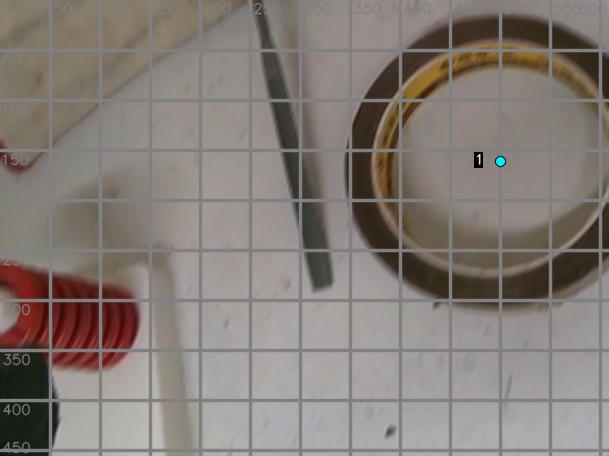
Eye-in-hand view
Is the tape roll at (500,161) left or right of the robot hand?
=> Right.
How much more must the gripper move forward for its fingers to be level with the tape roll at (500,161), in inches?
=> 6.0 inches.
